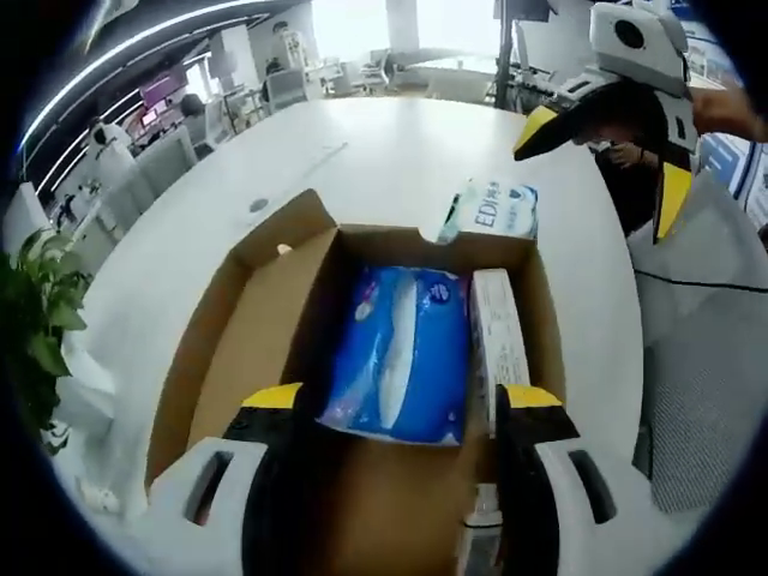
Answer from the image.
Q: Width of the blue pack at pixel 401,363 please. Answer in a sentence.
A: The physical width of the blue pack at pixel 401,363 comes out to 0.084 m.
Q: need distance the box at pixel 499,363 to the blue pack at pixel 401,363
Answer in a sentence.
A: The distance of the box at pixel 499,363 from the blue pack at pixel 401,363 is about 0.062 m.
